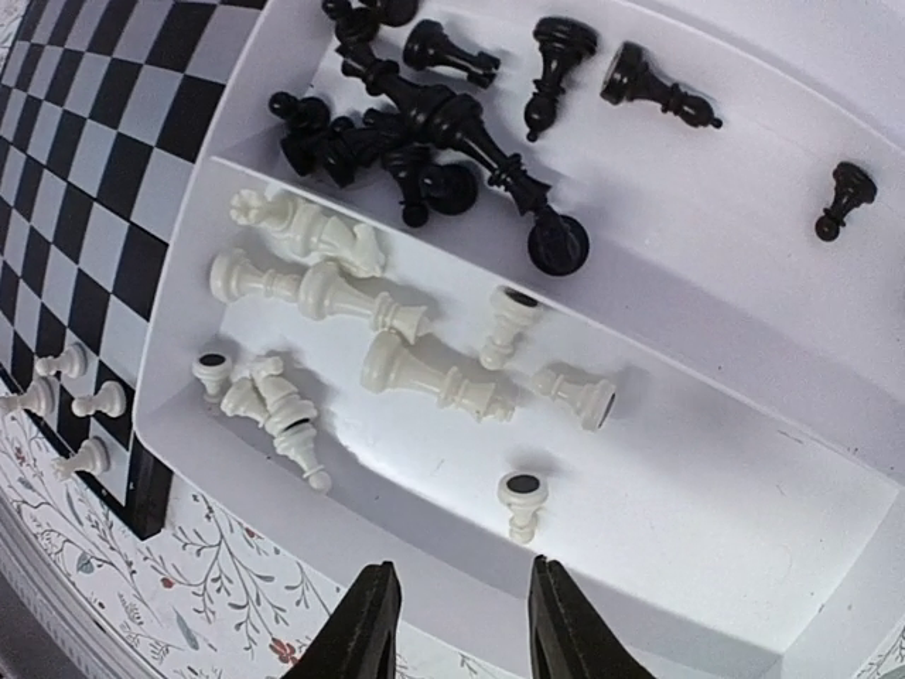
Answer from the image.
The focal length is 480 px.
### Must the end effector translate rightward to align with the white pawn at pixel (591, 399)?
Yes.

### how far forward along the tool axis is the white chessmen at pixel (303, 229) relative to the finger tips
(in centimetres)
Approximately 7.9cm.

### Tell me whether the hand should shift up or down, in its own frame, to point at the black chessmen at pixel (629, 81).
Up.

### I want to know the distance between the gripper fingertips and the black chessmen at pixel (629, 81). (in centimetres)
Approximately 13.3cm.

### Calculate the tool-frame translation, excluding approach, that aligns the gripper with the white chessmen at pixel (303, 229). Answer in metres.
Left: 0.047m / up: 0.057m.

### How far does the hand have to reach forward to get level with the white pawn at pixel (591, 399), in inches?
Approximately 2.0in.

